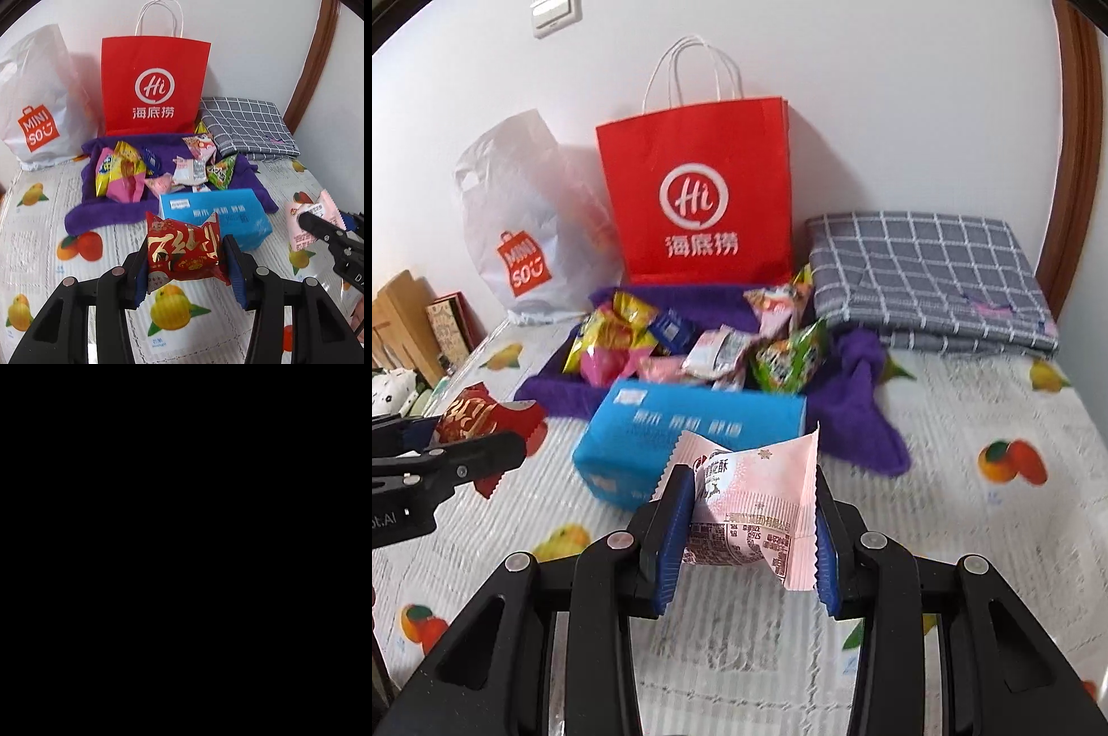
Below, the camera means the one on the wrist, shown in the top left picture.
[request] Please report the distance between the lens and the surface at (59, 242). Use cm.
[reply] About 21.2 centimetres.
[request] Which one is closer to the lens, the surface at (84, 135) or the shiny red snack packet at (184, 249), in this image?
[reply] The shiny red snack packet at (184, 249).
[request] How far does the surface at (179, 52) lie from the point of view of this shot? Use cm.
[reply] About 28.1 centimetres.
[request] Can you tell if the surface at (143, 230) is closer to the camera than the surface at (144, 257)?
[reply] No.
